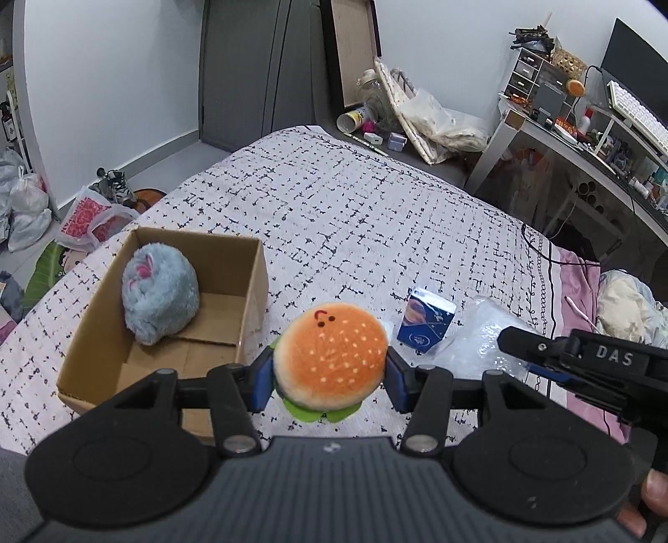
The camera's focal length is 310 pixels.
I'd like the distance from the camera to the surface at (494, 218).
Answer: 57.6 centimeters
Can you measure the surface at (494, 218) to the surface at (279, 140)?
Answer: 49.8 centimeters
From where this photo was taken, how far away is the surface at (220, 361)?
Answer: 30.6 centimeters
How far does the surface at (130, 322) sit from the surface at (502, 162)?
Answer: 92.0 centimeters
Say which is more distant from the camera: the surface at (279, 140) or the surface at (130, 322).
Answer: the surface at (279, 140)
What's the camera depth reading for the surface at (445, 185)?
Answer: 62.8 centimeters
